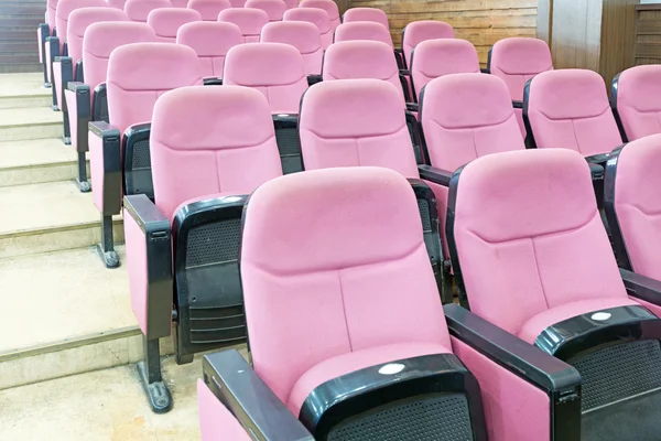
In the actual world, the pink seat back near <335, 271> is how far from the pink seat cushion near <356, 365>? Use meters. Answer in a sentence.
Between the pink seat back near <335, 271> and the pink seat cushion near <356, 365>, the distance is 0.29 meters.
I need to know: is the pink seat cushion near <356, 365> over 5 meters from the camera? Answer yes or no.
no
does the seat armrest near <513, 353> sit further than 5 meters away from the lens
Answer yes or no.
no
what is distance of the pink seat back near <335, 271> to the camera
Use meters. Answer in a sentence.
Looking through the camera, the pink seat back near <335, 271> is about 2.72 meters away.
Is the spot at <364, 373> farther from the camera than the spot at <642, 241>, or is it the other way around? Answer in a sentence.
Ranking the spot at <364, 373> and the spot at <642, 241> by depth, the farther comes out as the spot at <642, 241>.
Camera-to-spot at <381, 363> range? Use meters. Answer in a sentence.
The camera is separated from the spot at <381, 363> by 2.53 meters.
